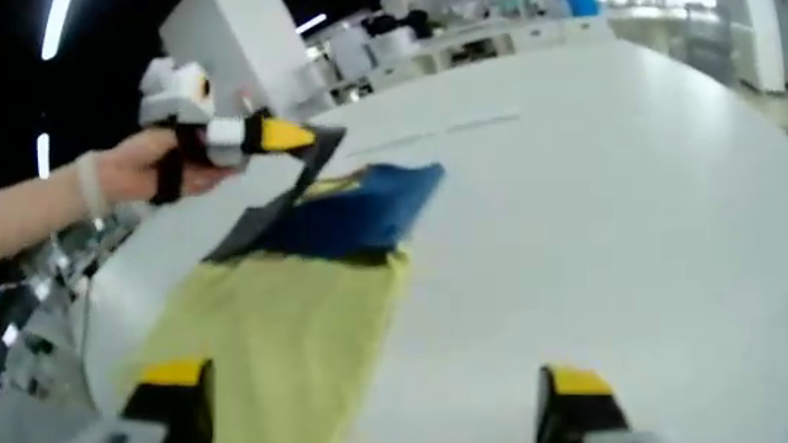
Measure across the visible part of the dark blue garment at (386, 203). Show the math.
Real span ≈ 18.8 cm
Edges: (294, 254), (443, 173)
Span in the image = √((443 - 294)² + (254 - 173)²) = 170 px
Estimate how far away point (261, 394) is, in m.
0.19
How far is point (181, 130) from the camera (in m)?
0.23
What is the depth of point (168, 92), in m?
0.23
